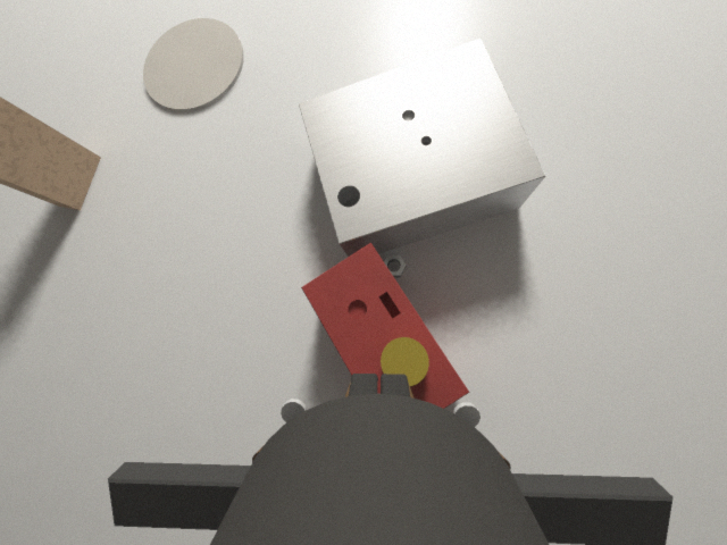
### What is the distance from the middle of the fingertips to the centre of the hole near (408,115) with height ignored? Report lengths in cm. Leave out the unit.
17.2

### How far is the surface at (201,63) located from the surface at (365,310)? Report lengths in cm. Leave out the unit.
30.3

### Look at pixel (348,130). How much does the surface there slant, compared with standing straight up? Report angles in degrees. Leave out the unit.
90

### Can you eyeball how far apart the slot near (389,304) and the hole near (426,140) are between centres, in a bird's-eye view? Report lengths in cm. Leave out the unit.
11.4

